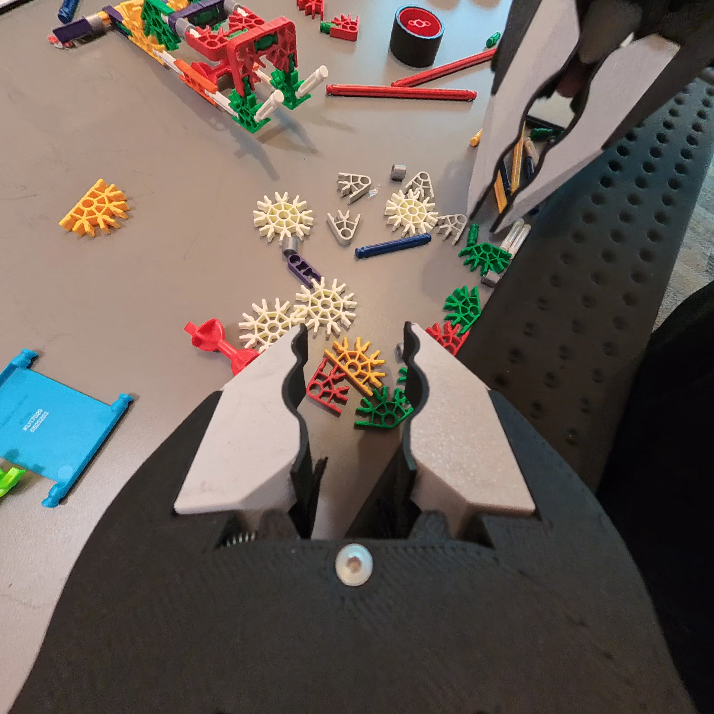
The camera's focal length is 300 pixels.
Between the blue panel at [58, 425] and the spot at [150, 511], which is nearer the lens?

the spot at [150, 511]

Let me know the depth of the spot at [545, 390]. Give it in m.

0.170 m

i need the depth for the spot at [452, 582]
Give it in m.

0.047 m

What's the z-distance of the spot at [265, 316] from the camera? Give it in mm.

173 mm

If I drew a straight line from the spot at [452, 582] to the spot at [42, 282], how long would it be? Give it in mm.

235 mm

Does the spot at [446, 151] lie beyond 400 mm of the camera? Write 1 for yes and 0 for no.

0

